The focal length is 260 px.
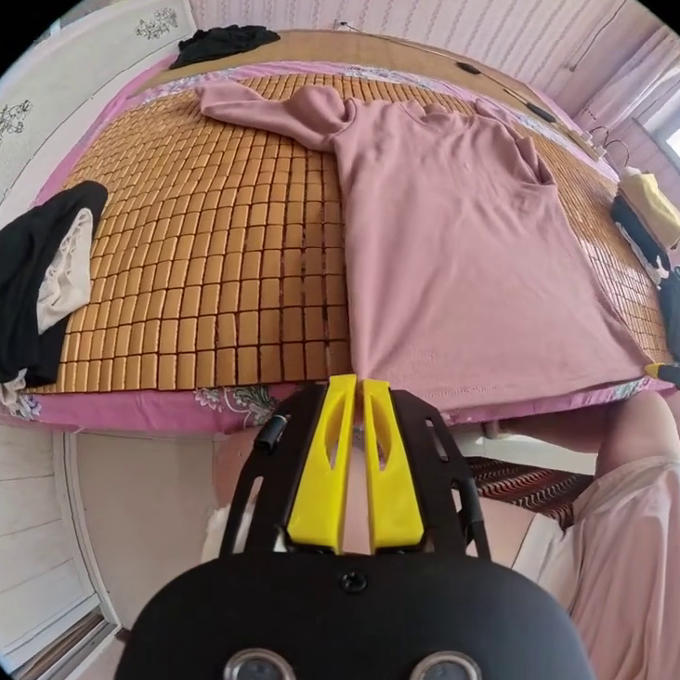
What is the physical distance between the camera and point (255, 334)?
9.91 inches

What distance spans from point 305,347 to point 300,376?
1.11 inches

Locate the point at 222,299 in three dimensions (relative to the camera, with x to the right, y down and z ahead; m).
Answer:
(-0.124, -0.044, 0.263)

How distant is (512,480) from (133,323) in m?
0.622

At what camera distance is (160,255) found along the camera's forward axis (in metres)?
0.276

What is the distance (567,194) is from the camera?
0.426 m

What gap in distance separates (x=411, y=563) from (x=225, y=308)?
269 mm

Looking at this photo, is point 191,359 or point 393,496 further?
point 191,359

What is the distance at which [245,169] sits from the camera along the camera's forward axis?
1.074ft

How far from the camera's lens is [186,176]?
1.049 feet

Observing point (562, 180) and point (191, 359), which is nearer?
point (191, 359)

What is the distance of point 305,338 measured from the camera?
0.833 ft

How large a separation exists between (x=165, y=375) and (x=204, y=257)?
13.7cm

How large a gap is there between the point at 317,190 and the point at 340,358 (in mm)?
224

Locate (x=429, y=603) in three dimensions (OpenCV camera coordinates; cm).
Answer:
(1.7, 5.2, 3.3)

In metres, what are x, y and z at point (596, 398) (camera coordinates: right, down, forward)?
(0.422, 0.083, 0.290)

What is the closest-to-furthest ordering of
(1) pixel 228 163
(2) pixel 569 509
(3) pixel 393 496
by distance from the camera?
(3) pixel 393 496, (2) pixel 569 509, (1) pixel 228 163

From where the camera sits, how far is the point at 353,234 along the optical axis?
0.264 meters

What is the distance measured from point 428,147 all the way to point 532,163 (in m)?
0.250

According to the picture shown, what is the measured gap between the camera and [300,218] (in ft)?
0.983

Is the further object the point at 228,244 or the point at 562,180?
the point at 562,180

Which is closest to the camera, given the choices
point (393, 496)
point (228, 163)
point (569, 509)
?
point (393, 496)

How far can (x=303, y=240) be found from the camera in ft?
0.963
